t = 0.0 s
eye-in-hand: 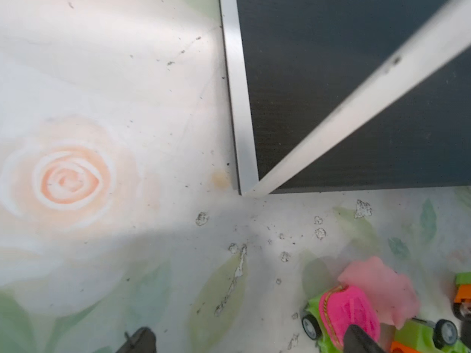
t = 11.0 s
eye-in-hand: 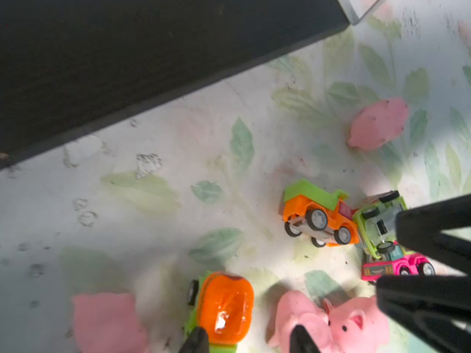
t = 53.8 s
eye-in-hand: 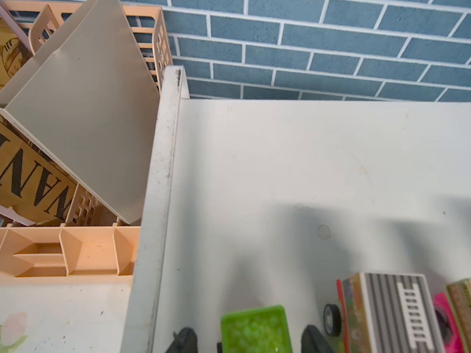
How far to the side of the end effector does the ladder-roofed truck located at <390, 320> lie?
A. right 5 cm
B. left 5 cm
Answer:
A
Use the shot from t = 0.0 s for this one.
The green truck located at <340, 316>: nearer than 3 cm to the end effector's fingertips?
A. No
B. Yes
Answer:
A
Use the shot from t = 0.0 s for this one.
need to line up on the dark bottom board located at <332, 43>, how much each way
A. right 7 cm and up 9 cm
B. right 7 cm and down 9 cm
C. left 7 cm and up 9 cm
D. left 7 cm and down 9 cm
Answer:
A
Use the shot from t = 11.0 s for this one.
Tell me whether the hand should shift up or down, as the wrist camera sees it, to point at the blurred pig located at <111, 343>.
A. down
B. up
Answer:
A
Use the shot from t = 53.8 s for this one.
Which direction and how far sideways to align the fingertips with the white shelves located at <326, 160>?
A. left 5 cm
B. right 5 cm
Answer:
B
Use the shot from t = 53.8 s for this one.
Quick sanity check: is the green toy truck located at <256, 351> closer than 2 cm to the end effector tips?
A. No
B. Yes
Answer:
B
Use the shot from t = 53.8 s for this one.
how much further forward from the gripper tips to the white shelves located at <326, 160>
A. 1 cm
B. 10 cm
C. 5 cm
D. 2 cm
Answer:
B
